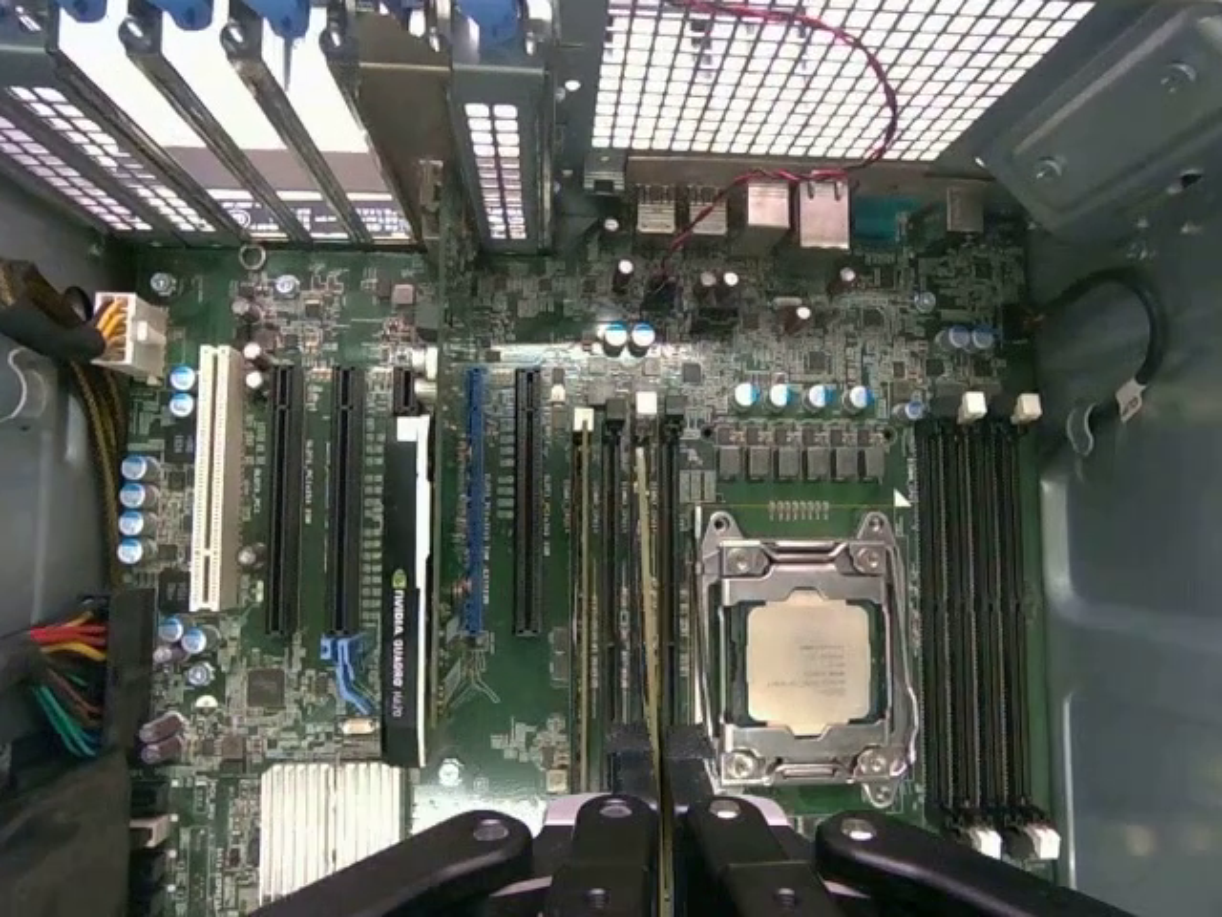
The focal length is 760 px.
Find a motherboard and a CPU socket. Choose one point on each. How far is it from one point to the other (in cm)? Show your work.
Motherboard: pixel (485, 516), depth: about 26.0 cm
CPU socket: pixel (808, 698), depth: about 25.6 cm
Gap across the image: about 12.6 cm
Depth gap = 26.0 - 25.6 = 0.4 cm
Straight-line distance = sqrt(gap across the image^2 + depth gap^2) = sqrt(12.6^2 + 0.4^2) = 12.6 cm
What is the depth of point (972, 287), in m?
0.281
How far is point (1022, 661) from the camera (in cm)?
26.6
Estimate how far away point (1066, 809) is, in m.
0.261
